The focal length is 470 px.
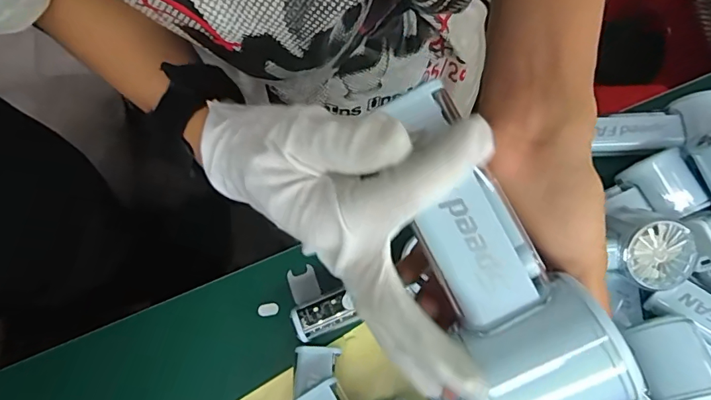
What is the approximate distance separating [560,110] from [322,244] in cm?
11.6

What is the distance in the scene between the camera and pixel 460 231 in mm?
191

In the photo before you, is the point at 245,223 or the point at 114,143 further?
the point at 245,223

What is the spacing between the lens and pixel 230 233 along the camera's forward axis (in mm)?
1119

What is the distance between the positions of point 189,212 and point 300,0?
96.7 centimetres

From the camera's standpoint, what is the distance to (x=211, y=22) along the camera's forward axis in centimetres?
19.4

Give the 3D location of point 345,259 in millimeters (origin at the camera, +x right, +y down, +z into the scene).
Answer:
(-4, 25, 196)

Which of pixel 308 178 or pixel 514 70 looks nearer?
pixel 308 178

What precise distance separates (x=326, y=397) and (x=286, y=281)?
0.387 ft

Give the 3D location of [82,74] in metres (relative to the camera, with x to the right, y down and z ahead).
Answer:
(-0.530, -0.243, 0.905)

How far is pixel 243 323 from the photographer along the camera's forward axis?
1.368 feet

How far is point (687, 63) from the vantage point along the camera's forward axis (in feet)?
2.520

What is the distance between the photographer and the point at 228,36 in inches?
7.91

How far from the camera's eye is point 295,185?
7.54 inches

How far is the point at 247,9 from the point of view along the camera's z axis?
18.8 centimetres

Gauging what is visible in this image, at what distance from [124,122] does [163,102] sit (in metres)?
0.869

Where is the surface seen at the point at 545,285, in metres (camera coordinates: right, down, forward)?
(0.078, 0.035, 0.191)

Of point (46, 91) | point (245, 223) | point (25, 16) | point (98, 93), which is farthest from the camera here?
point (245, 223)

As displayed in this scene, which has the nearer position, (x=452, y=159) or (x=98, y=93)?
(x=452, y=159)

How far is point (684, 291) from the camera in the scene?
0.360 metres

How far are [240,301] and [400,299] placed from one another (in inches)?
10.77

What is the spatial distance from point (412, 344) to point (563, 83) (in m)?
0.132

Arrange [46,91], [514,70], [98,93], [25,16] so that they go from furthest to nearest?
[98,93], [46,91], [25,16], [514,70]
